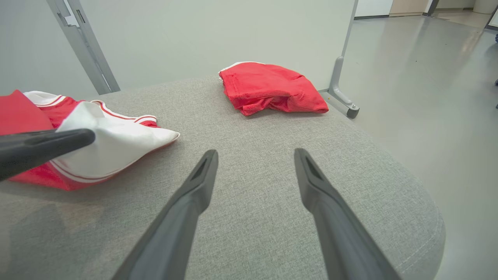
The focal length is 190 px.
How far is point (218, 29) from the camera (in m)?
0.65
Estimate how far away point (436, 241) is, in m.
0.17
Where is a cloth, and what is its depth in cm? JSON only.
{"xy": [263, 86], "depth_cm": 30.2}
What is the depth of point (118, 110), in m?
0.32
